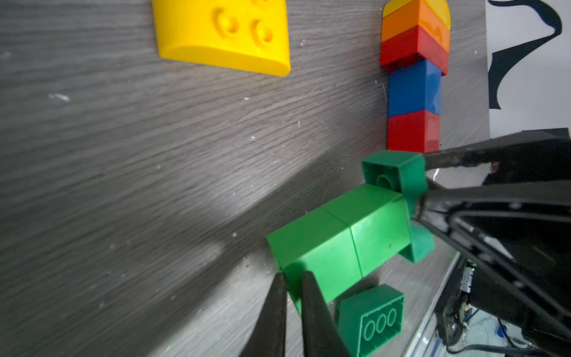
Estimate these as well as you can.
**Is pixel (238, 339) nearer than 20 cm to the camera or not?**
Yep.

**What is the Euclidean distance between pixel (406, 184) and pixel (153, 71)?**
~12.7 cm.

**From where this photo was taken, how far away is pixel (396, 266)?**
~20.8 cm.

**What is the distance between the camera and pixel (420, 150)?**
~15.6 cm.

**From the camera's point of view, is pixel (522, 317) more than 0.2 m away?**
Yep.

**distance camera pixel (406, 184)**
~10.7 cm.

